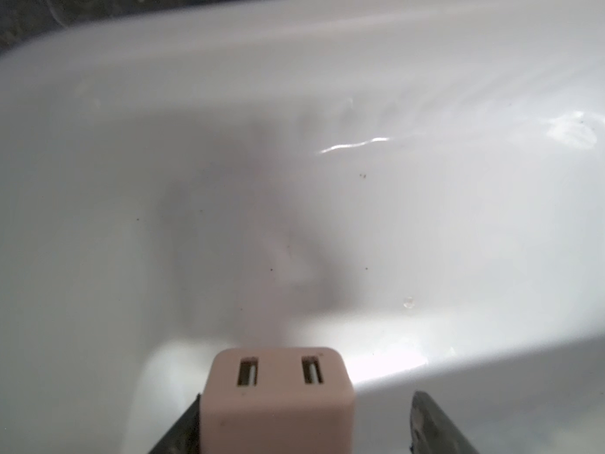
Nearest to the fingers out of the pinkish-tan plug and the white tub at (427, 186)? The pinkish-tan plug
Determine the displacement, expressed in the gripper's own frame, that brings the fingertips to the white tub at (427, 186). 49 mm to the right, then 58 mm up, then 55 mm forward
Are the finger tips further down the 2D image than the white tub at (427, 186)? Yes
